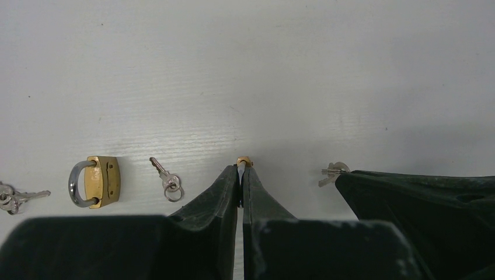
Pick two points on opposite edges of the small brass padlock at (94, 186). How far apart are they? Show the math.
Physical span ≈ 3.6 cm
Edge pixels: (94, 156), (94, 207)
Span in pixels = 207 - 156 = 51 px
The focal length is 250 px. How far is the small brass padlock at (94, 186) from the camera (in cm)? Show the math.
Depth = focal length × physical span / span in pixels = 250 × 3.6 / 51 = 17.6 cm
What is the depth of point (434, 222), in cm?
12.1
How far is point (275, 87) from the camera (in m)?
0.228
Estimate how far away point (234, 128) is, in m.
0.221
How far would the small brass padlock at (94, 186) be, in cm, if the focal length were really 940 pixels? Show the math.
Depth = focal length × physical span / span in pixels = 940 × 3.6 / 51 = 66.4 cm
